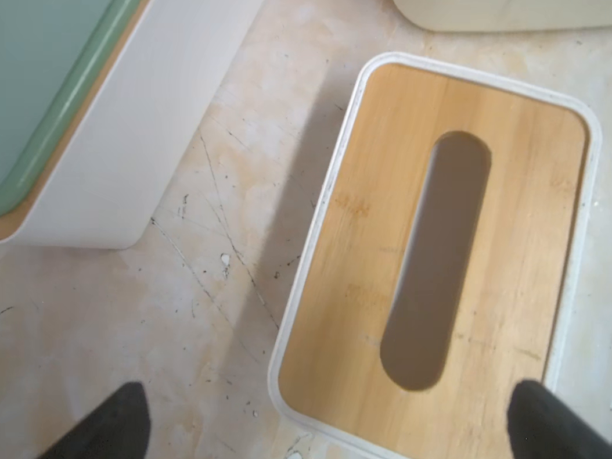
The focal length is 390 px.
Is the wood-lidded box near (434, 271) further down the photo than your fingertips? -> No.
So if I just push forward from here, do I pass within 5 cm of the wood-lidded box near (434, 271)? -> No
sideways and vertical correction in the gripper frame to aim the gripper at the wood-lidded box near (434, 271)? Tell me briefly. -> Shift 5.2 cm right and 3.3 cm down.
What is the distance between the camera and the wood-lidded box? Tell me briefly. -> It's 18.9 cm away.
